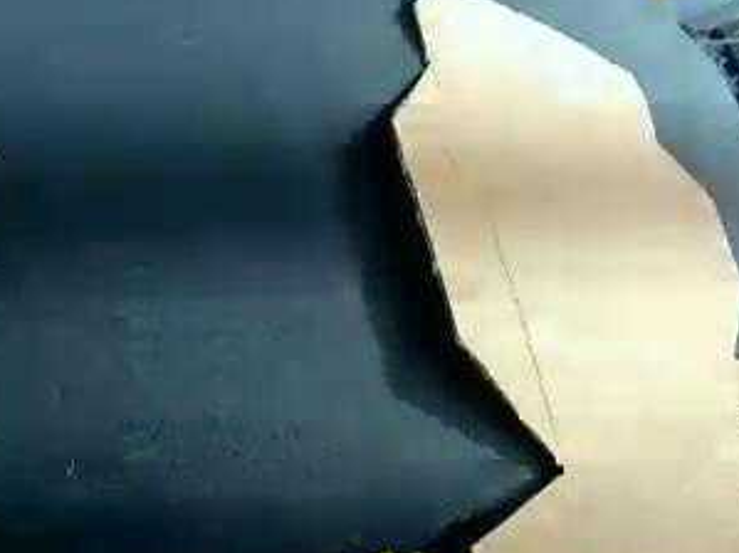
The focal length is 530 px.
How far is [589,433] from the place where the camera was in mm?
144

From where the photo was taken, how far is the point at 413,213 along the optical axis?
0.138 meters

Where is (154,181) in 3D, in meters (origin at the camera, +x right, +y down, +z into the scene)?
(-0.044, -0.021, 0.101)

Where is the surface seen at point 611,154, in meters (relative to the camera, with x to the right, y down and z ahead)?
(0.109, -0.060, 0.218)

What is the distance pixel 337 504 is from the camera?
98mm

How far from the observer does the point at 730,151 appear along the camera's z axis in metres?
0.421

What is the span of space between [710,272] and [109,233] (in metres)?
0.288

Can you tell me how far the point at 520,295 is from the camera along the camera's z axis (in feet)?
0.475

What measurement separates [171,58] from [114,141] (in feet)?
0.095

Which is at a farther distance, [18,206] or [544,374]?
[544,374]

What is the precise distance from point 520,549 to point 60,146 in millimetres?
143

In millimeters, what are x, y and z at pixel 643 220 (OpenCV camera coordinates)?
(123, -30, 215)

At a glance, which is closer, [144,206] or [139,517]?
[139,517]

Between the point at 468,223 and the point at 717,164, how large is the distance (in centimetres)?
35.4

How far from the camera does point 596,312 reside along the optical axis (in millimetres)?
167

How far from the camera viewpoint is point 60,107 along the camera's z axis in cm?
9.5

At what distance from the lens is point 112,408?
3.24 inches

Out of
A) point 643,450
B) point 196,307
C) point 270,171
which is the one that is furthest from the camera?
point 643,450

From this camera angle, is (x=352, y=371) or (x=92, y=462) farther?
(x=352, y=371)

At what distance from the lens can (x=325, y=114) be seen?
0.436 ft

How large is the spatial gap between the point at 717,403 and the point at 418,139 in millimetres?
198

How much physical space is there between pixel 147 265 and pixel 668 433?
18.9cm

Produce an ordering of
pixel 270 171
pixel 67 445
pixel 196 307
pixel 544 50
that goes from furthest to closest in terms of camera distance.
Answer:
pixel 544 50, pixel 270 171, pixel 196 307, pixel 67 445
